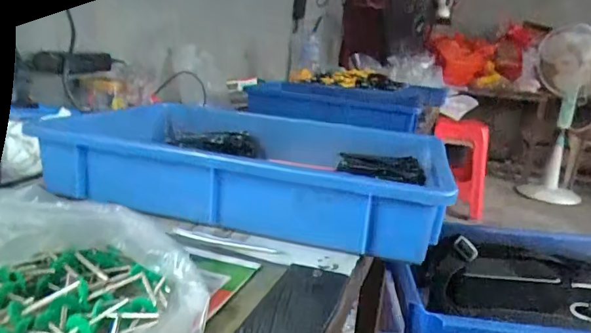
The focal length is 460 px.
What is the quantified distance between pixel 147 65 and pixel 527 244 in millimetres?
1174

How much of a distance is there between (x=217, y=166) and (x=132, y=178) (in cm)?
10.8

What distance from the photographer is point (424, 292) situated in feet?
1.960

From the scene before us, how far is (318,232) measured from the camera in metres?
0.438

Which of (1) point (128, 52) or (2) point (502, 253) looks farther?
(1) point (128, 52)

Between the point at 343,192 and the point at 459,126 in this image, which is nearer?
the point at 343,192

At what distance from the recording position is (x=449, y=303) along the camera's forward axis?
0.598 meters

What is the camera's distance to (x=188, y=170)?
1.492ft

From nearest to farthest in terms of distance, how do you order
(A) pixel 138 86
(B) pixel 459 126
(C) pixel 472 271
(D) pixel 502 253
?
(C) pixel 472 271
(D) pixel 502 253
(A) pixel 138 86
(B) pixel 459 126

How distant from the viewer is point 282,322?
296mm

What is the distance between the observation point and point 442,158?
629 millimetres

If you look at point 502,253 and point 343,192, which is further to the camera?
point 502,253

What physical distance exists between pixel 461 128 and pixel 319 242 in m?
2.285

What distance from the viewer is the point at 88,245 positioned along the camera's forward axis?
0.326 metres

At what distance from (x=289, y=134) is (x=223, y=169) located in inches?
12.17

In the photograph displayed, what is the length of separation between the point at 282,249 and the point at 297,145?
13.15 inches

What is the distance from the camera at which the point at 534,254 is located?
675 mm

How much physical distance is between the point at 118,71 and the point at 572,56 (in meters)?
2.399

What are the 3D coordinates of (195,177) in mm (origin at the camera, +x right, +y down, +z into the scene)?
(-99, 11, 456)

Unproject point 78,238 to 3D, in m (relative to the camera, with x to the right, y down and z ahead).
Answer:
(-0.152, 0.051, 0.324)

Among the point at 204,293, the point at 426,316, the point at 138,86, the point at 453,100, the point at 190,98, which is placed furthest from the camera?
the point at 453,100

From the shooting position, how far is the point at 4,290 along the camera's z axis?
0.996ft

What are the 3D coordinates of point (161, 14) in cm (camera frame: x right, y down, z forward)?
(-40.5, -45.8, 139.3)
